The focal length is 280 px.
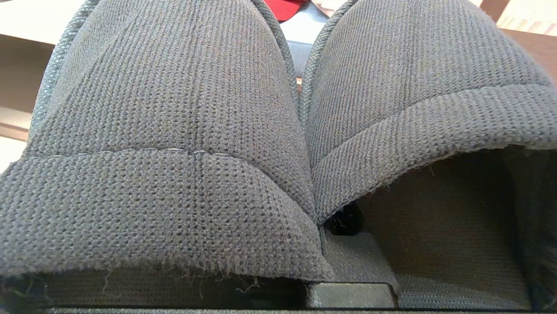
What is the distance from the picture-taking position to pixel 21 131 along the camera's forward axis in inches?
37.97
